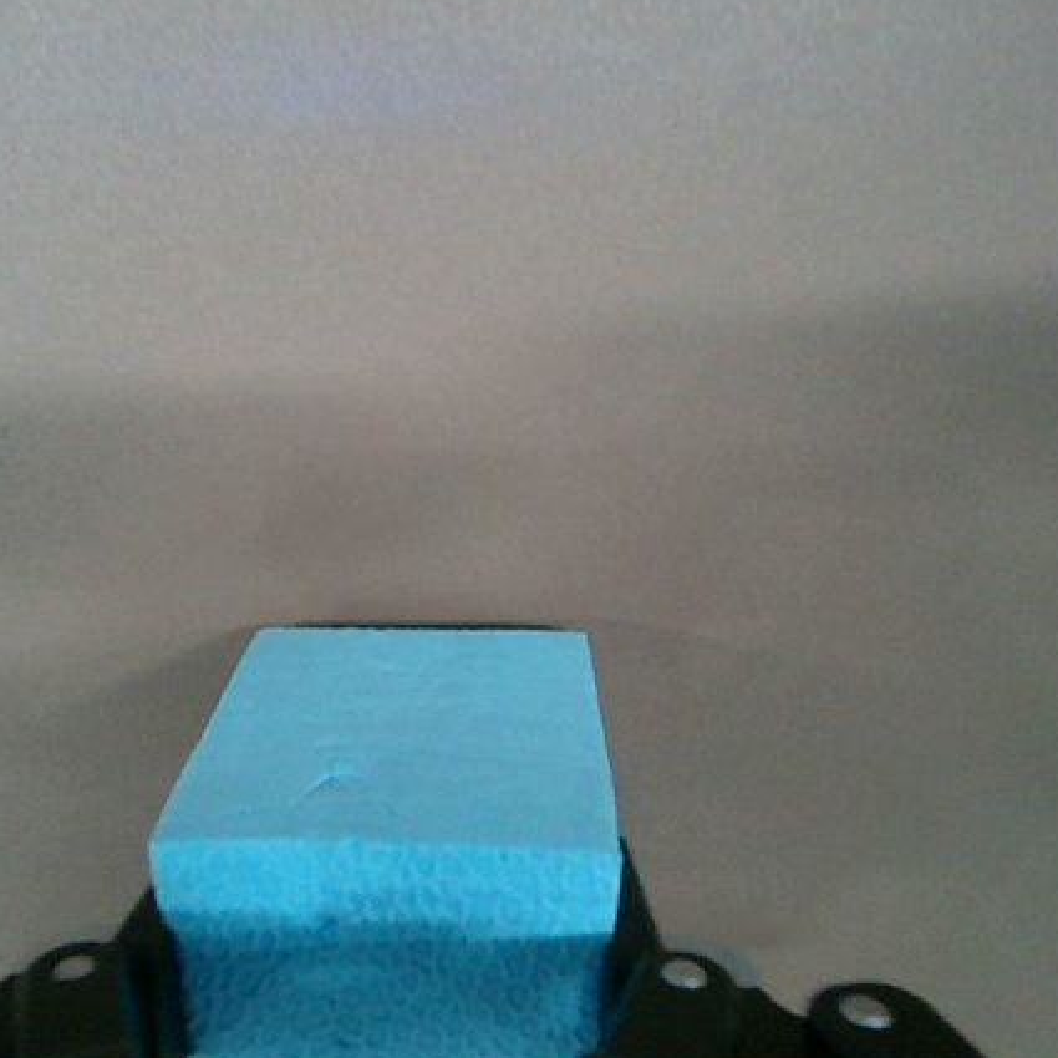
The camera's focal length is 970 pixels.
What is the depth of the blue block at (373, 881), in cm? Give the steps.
Real size ≈ 5.6 cm
Opposite edges: (155, 881), (618, 881)
Size in pixels = 618 - 155 = 463 px
Distance from the camera = focal length * real size / size in pixels = 970 * 5.6 / 463 = 11.7 cm
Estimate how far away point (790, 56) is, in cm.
14.4
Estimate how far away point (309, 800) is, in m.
0.122
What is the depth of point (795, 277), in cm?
15.6
